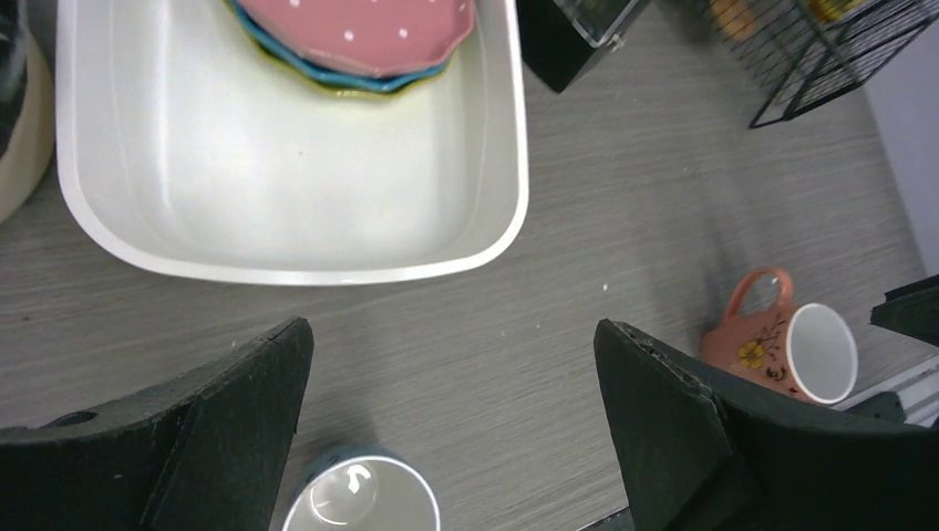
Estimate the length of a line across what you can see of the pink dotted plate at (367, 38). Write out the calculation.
Real span: about 13.7 cm
Edges: (277, 38), (464, 38)
Apparent span = 464 - 277 = 187 px
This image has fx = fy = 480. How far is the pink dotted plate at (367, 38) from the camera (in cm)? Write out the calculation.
Distance = focal length * real span / apparent span = 480 * 13.7 / 187 = 35.2 cm
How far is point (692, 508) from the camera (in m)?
0.088
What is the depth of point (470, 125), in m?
0.405
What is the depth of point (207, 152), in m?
0.342
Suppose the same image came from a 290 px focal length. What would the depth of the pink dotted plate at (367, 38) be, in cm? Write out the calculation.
Distance = focal length * real span / apparent span = 290 * 13.7 / 187 = 21.2 cm
